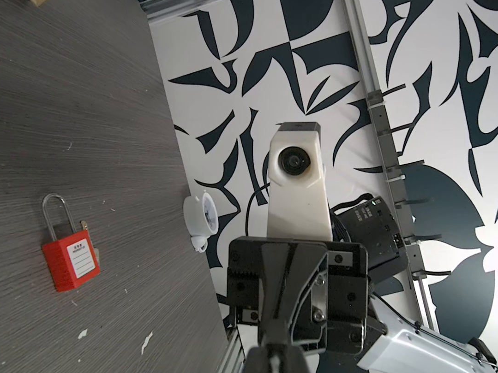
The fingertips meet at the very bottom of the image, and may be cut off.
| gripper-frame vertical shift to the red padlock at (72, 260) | 10 centimeters down |
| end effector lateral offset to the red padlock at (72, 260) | 19 centimeters left |
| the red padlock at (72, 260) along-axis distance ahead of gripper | 17 centimeters |
